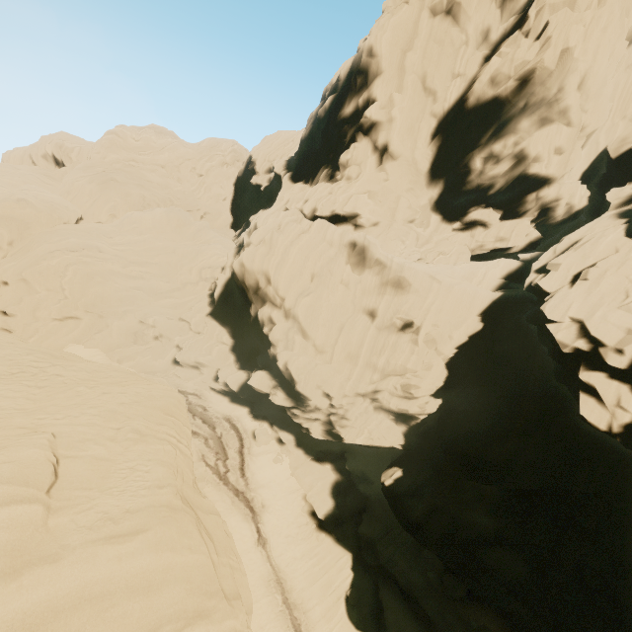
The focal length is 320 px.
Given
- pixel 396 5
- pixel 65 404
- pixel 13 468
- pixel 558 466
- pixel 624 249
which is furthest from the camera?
pixel 396 5

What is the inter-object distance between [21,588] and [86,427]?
5202 mm

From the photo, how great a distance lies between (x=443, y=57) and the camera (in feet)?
72.8

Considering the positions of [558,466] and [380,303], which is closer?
[558,466]

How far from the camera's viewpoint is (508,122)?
77.7 ft

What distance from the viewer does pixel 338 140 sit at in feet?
86.8

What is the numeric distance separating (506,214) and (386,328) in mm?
18713

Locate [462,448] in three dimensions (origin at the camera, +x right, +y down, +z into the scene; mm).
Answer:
(7976, 7224, 17188)

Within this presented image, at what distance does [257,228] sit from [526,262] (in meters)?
21.9

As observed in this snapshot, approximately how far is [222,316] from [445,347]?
66.5 ft

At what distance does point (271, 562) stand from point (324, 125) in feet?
109

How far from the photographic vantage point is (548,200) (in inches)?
1109

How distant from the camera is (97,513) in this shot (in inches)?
363

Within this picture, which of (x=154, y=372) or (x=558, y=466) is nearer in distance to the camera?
(x=558, y=466)

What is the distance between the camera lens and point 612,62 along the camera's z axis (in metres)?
24.4

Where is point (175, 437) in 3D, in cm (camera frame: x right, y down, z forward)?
(-624, 541, 1402)

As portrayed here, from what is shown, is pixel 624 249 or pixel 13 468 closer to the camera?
pixel 13 468

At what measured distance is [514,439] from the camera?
53.8 feet

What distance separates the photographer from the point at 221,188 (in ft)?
163

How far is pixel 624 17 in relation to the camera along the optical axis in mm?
22531

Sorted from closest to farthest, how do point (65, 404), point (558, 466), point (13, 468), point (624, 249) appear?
point (13, 468) < point (65, 404) < point (558, 466) < point (624, 249)

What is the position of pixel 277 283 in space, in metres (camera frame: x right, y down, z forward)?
(-2.81, -2.37, 23.33)

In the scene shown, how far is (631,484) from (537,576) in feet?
19.4
